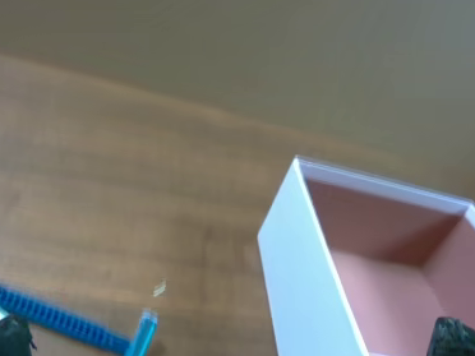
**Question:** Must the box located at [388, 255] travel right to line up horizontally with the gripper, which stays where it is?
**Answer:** no

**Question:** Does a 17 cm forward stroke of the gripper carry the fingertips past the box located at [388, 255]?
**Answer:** no

